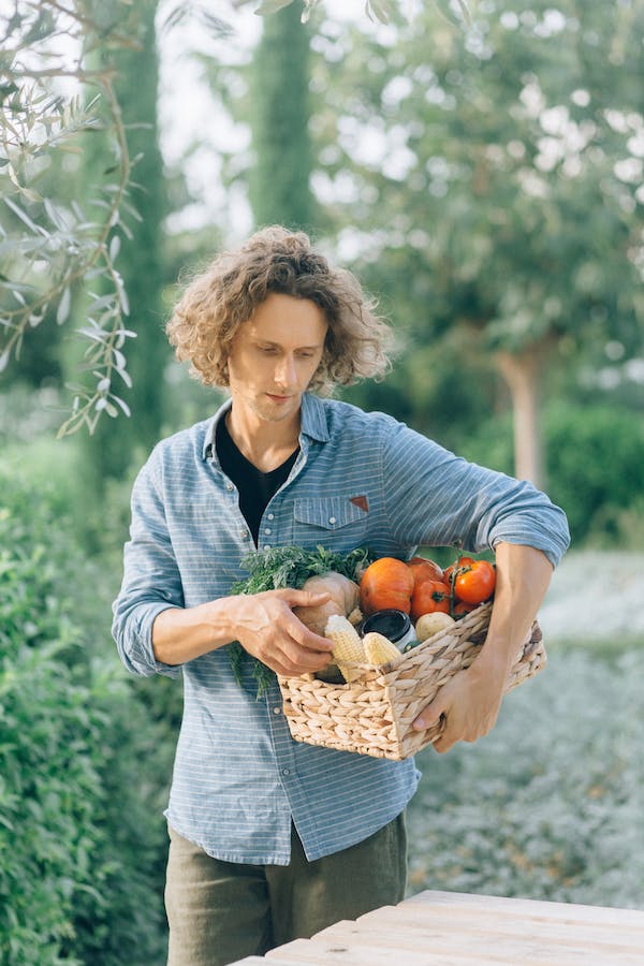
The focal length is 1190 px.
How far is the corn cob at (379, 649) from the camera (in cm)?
201.2
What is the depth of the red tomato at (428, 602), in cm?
227.3
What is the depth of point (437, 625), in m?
2.22
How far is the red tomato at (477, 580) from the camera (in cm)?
228.9
